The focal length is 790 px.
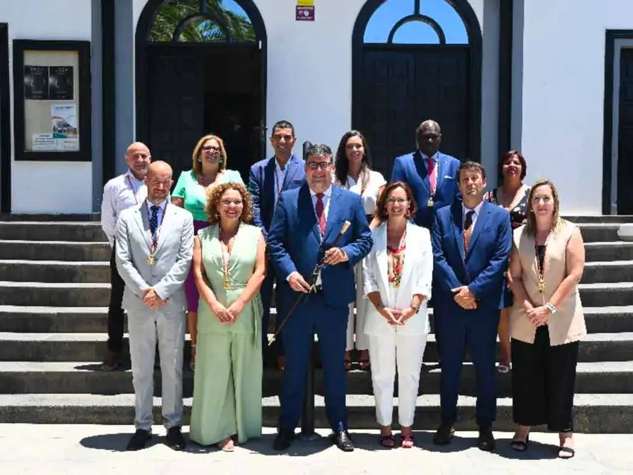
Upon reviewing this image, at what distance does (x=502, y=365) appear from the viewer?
647 cm

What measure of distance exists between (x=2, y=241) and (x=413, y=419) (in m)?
4.73

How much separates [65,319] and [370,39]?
521 centimetres

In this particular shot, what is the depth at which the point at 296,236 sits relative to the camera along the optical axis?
5.62 meters

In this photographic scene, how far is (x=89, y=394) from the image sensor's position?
6.51m

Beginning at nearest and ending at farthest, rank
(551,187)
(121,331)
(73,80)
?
(551,187)
(121,331)
(73,80)

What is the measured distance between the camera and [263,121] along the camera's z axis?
9.89 meters

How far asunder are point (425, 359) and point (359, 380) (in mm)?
698

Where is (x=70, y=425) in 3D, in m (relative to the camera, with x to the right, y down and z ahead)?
(-1.92, 1.47, 6.21)

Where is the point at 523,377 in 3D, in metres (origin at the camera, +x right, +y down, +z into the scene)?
(1.47, 0.99, 5.58)

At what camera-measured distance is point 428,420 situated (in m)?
6.13

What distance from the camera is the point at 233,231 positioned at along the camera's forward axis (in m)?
5.70

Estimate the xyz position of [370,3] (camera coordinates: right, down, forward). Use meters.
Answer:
(0.68, -2.93, 9.90)

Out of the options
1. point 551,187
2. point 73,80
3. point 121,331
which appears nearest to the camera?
point 551,187

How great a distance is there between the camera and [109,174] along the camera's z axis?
9.92 m

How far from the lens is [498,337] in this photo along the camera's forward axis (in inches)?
262

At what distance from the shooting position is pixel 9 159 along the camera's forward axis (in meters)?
9.81

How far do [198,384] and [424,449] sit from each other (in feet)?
5.48

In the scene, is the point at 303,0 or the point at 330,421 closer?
the point at 330,421

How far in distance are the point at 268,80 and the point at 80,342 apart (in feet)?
14.5

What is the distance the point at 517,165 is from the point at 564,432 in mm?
2104
